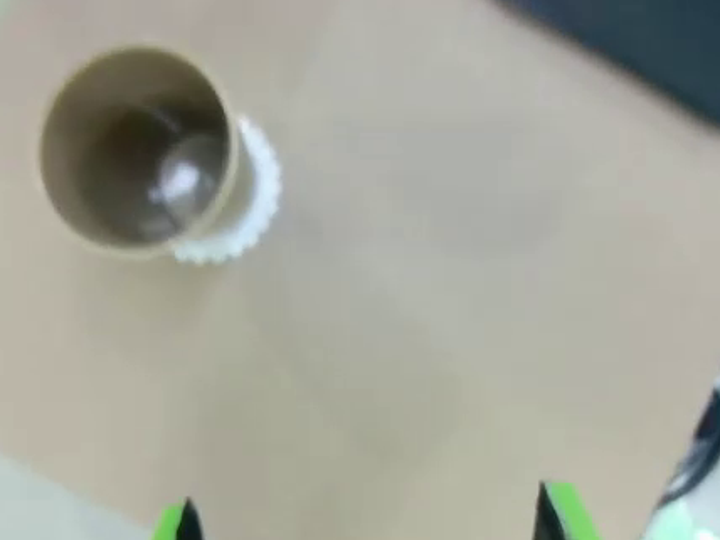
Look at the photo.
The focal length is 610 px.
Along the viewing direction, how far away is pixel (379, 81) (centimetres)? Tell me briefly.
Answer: Approximately 38.5 cm.
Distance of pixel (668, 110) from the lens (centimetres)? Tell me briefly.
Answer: Roughly 39.6 cm from the viewpoint.
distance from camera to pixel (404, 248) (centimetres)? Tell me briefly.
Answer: Looks like 39.3 cm.
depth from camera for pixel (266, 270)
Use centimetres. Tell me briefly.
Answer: Roughly 38.9 cm.
